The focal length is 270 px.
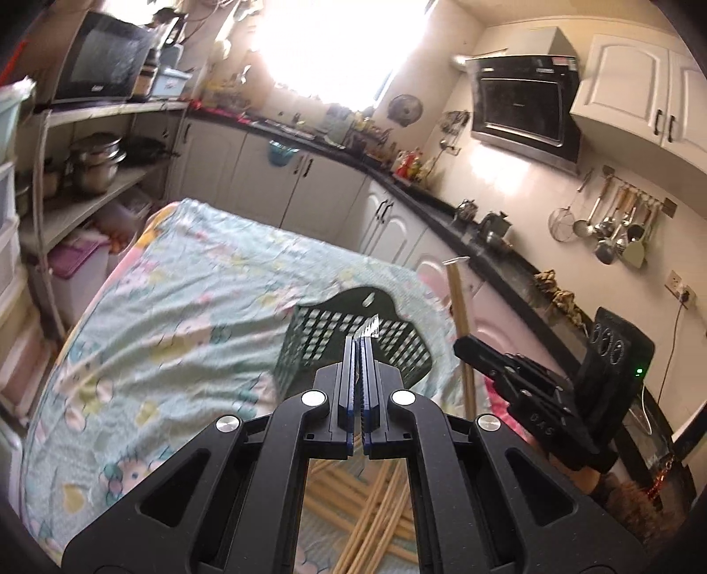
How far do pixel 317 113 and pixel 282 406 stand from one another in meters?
2.241

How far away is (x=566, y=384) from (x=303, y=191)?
1707mm

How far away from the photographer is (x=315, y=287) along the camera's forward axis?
1.827ft

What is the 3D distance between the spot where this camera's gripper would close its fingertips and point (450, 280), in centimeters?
10.9

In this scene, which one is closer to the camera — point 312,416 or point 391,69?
point 312,416

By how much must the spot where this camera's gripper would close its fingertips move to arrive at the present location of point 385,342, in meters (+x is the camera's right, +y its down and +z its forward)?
(0.047, 0.053, 0.250)

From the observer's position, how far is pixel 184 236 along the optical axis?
1.622 ft

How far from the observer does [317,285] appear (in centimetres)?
56.8

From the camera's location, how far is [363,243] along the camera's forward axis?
1.567 metres

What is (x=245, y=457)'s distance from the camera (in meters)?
0.060

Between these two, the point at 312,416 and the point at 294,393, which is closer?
the point at 312,416

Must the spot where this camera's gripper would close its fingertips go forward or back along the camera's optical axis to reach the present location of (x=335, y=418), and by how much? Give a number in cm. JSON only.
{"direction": "back", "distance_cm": 5.5}

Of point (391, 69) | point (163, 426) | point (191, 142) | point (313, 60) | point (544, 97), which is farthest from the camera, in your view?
point (391, 69)

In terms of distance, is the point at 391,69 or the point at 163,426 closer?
the point at 163,426

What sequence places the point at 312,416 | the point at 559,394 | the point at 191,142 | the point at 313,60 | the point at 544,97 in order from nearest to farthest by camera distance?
the point at 312,416, the point at 559,394, the point at 544,97, the point at 191,142, the point at 313,60

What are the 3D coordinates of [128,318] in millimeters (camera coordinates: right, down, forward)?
(-311, 51, 280)

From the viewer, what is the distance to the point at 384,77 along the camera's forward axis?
72.12 inches

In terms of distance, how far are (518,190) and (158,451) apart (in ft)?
5.485

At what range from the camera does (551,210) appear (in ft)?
3.402

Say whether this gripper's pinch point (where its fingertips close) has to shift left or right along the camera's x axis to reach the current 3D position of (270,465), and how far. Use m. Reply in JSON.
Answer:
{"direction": "left", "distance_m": 0.019}

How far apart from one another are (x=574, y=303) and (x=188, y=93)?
247.1 cm

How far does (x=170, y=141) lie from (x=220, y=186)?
0.462 meters

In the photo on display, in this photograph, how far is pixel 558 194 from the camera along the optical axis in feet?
3.288

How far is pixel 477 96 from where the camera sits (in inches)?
53.08

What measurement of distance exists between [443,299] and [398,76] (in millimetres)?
1986

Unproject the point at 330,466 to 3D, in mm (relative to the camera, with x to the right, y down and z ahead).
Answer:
(-26, 213, 262)

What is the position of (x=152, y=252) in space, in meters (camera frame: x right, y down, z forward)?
(-0.375, -0.054, 0.409)
